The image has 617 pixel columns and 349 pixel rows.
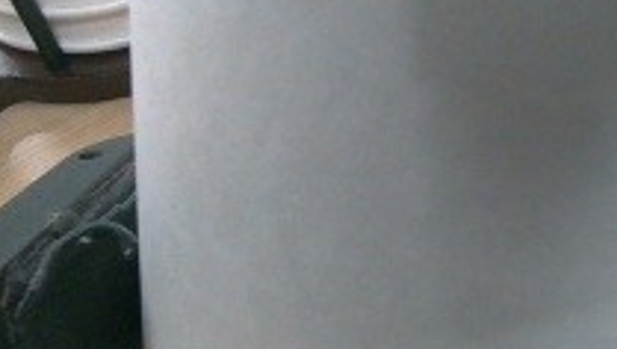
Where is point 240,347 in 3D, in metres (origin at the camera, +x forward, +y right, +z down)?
(0.064, -0.006, 0.017)

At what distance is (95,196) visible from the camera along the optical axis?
0.08 meters

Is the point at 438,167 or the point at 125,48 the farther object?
the point at 125,48

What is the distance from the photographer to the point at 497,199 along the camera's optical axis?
0.05 meters

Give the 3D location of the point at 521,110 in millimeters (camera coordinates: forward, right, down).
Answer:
(44, 15, -5)

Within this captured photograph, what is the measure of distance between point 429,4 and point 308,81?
0.44 inches

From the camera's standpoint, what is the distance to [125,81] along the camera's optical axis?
0.758 ft

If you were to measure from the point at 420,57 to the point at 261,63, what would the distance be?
13mm

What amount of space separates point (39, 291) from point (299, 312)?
0.03 meters

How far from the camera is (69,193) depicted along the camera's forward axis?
83mm

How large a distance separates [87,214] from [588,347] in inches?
2.27

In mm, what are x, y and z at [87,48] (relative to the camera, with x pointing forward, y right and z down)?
(228, -73, -42)

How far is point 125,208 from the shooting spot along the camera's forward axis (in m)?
0.08

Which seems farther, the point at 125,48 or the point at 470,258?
the point at 125,48

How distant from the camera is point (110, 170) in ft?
0.29

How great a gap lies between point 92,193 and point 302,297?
3.7 centimetres

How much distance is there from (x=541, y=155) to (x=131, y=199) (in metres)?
0.06

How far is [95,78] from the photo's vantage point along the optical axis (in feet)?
0.75

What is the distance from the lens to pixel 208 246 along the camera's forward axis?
63mm

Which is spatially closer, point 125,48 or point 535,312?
point 535,312

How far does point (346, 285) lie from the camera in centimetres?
5.5
